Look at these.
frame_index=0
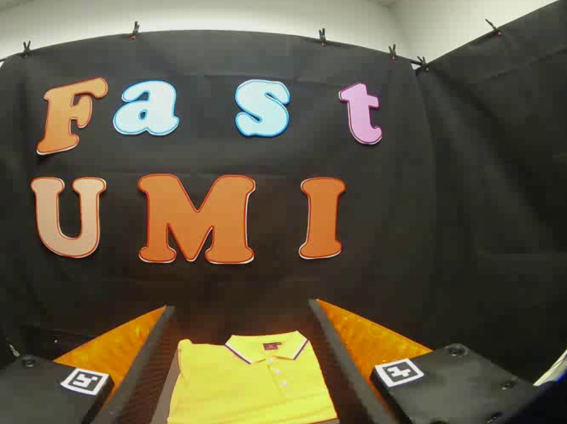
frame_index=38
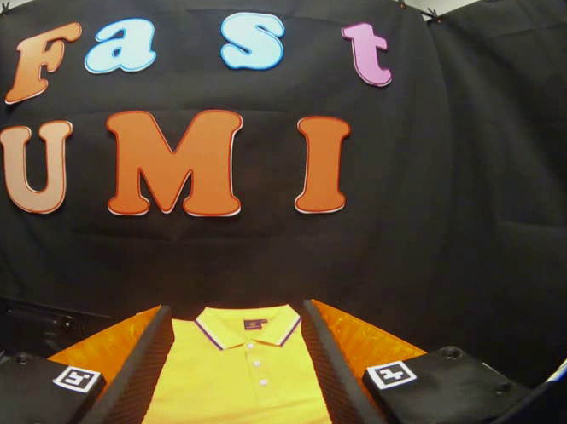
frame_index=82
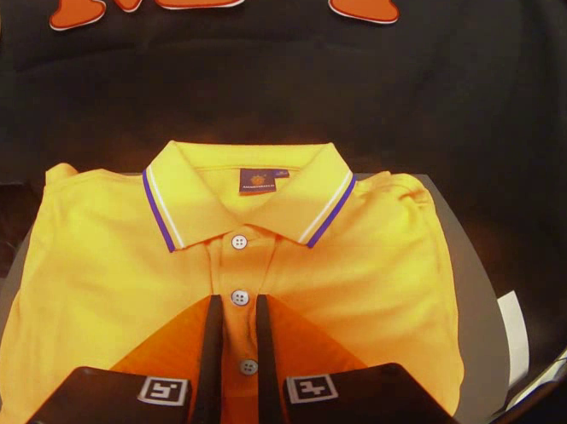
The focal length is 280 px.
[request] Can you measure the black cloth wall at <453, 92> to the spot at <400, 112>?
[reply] 182 millimeters
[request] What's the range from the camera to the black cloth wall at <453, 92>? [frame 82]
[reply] 539 millimeters
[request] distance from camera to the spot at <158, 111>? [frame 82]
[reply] 504 millimeters
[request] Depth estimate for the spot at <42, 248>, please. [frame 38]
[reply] 625 millimeters
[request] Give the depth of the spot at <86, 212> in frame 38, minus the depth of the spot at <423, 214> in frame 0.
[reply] -416 millimeters
